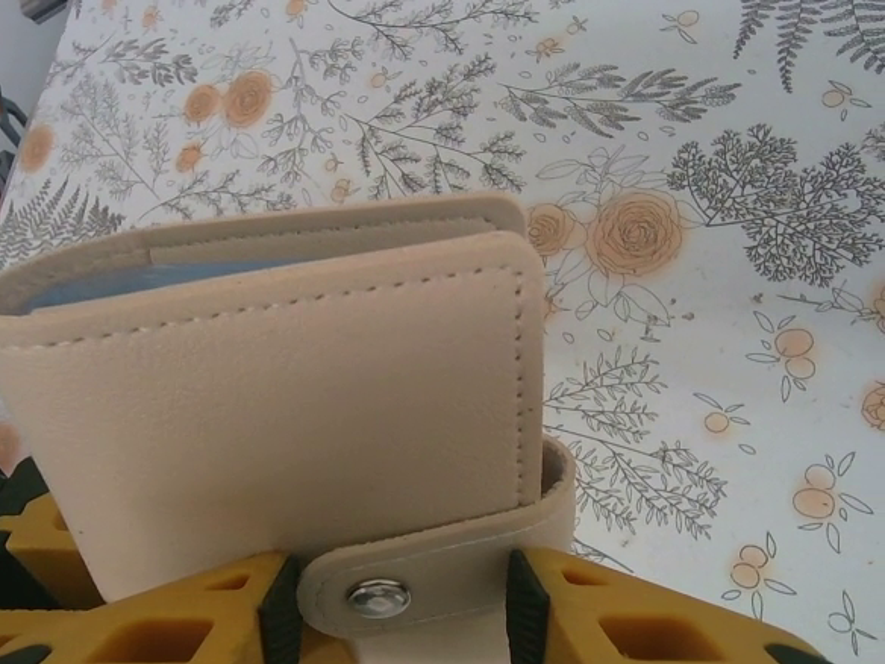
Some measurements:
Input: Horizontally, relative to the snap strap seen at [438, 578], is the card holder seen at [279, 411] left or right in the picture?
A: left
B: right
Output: A
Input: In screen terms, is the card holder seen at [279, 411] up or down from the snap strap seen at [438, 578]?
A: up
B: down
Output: A
